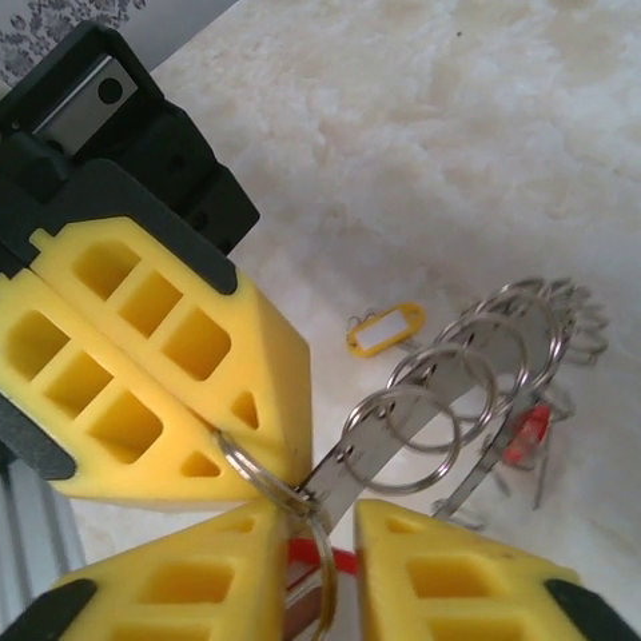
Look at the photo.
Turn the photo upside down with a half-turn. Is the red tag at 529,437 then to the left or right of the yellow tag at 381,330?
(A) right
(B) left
B
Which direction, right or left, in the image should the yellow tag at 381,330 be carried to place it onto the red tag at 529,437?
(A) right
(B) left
A
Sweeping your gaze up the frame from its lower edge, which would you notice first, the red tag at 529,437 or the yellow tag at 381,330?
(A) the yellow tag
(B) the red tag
B
